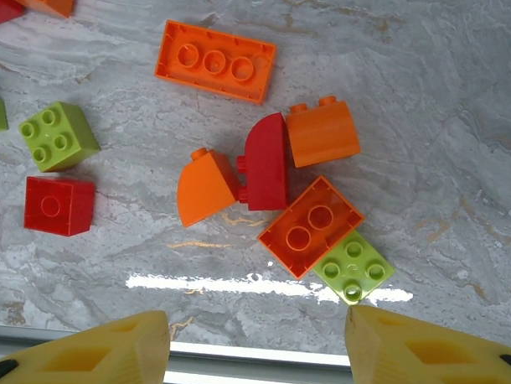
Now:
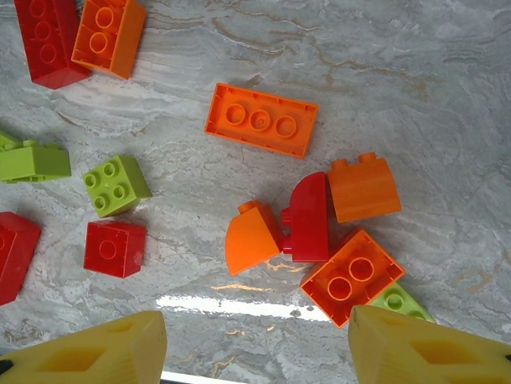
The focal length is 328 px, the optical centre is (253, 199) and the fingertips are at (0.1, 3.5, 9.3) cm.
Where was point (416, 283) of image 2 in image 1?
[376, 234]
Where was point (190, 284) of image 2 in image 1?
[144, 243]
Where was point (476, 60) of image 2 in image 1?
out of view
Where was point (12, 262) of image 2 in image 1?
out of view
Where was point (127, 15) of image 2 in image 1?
out of view
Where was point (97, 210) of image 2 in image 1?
[37, 163]
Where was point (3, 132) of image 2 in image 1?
out of view
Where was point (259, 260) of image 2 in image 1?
[213, 210]
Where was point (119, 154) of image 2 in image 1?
[61, 102]
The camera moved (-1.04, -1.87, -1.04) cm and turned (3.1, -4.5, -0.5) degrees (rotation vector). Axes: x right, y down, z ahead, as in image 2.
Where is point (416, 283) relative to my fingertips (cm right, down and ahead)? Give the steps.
Same point in image 1: (376, 234)
Lens distortion: small
Corrected for the turn = (376, 234) rotated by (-3.1, 4.5, 0.5) degrees = (407, 255)
Parallax in y = 255 - 283 = -28 px
Pixels from centre = 255 - 199 = 56 px
Depth = (focal length × move down - pixels from centre × move ahead) / parallax = (328 × (-1.87) - 56 × (-1.04)) / (-28) = (-613.36 - (-58.24)) / (-28) = -555.12 / (-28) = 19.8 cm
Right of the camera ≈ 10.0 cm
Down from the camera ≈ 5.1 cm
Offset = (right, down, depth) - fingertips = (10.0, 5.1, 19.8) - (0.1, 3.5, 9.3) = (9.9, 1.6, 10.5) cm
Is that point where the fingertips would close? no
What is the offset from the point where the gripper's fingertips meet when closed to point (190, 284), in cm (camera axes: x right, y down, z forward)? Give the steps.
Same point in image 1: (144, 243)
Lens distortion: small
Corrected for the turn = (144, 243) rotated by (-3.1, 4.5, 0.5) degrees = (171, 259)
Parallax in y = 259 - 284 = -25 px
Pixels from centre = 259 - 199 = 60 px
Depth = (focal length × move down - pixels from centre × move ahead) / parallax = (328 × (-1.87) - 60 × (-1.04)) / (-25) = (-613.36 - (-62.4)) / (-25) = -550.96 / (-25) = 22.0 cm
Right of the camera = (x - centre x) × depth / focal length = (190 - 253) × 22.0 / 328 = -4.2 cm
Down from the camera = (y - centre y) × depth / focal length = (284 - 199) × 22.0 / 328 = 5.7 cm
Offset = (right, down, depth) - fingertips = (-4.2, 5.7, 22.0) - (0.1, 3.5, 9.3) = (-4.3, 2.2, 12.7) cm
Is that point where the fingertips would close? no
